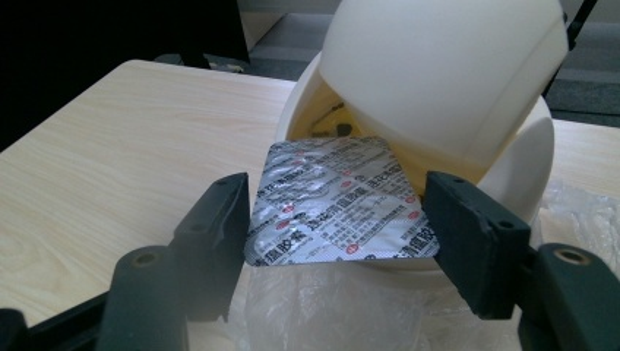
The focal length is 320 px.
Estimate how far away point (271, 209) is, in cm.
9.5
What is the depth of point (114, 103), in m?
0.505
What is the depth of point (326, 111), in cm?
20.8
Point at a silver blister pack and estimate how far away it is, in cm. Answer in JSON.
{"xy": [337, 212], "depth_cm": 9.3}
